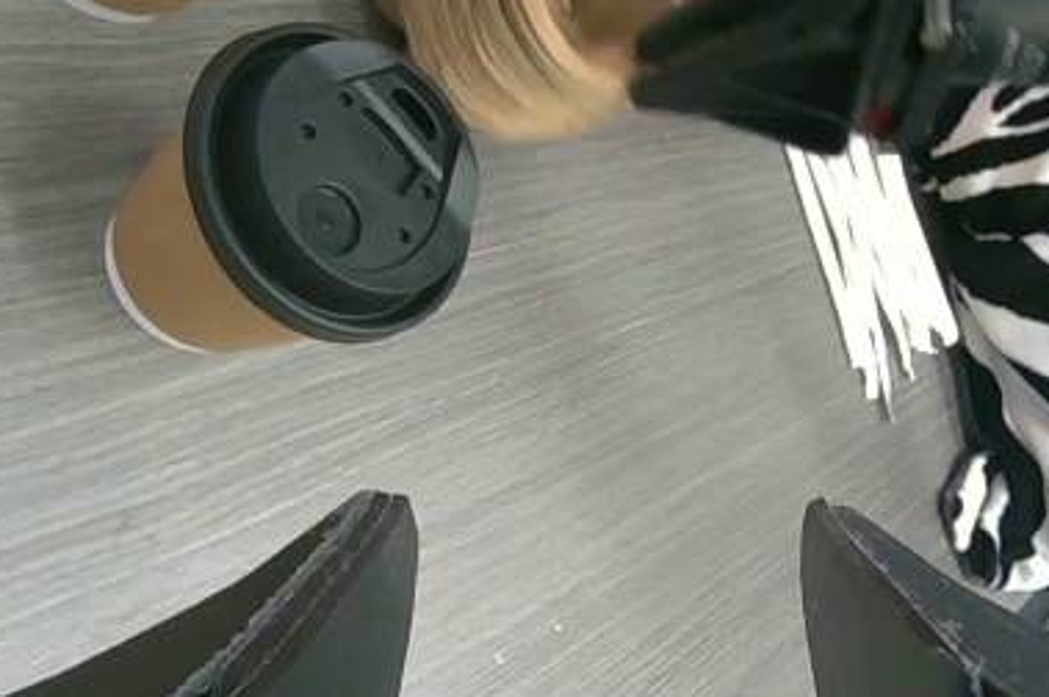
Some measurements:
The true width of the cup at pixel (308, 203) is 3 in.
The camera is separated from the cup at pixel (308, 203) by 11 in.
